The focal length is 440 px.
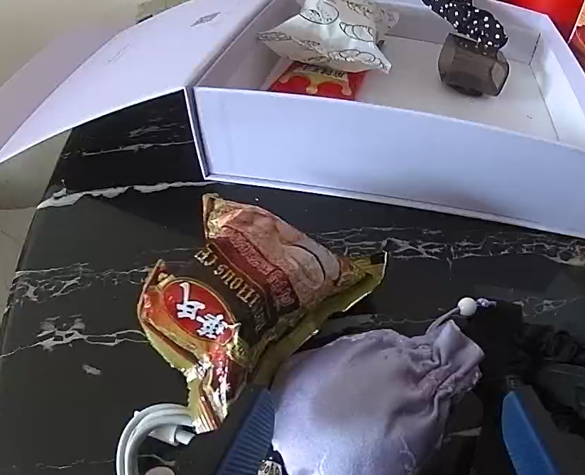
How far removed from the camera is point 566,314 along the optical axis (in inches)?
7.10

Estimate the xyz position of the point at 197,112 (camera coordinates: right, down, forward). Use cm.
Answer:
(-5.1, -6.4, 21.6)

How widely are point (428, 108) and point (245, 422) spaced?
0.255 m

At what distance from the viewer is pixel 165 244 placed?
21.8cm

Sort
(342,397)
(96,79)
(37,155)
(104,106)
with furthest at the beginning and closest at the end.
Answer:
(37,155) > (96,79) > (104,106) > (342,397)

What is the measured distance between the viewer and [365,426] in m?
0.117

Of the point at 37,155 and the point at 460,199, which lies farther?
the point at 37,155

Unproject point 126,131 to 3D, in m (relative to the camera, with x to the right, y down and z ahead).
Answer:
(-0.119, -0.074, 0.286)

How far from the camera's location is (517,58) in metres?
0.344

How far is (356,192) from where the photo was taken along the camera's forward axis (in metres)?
0.232

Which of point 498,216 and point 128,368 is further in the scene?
point 498,216

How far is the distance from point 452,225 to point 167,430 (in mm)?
170

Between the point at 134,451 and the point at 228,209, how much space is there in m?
0.102

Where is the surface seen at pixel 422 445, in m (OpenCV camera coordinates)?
(0.038, 0.064, 0.118)

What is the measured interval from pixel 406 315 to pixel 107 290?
0.144 meters

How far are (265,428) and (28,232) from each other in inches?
8.20

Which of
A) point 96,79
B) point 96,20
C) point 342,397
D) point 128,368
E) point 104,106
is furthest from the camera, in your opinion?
point 96,20

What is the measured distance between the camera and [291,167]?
23.0cm

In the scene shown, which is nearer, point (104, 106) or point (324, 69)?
point (104, 106)

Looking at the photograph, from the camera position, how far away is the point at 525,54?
33.8cm

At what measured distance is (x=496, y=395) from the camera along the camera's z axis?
14.3cm

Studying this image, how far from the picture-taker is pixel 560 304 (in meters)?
0.184

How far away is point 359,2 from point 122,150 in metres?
0.192
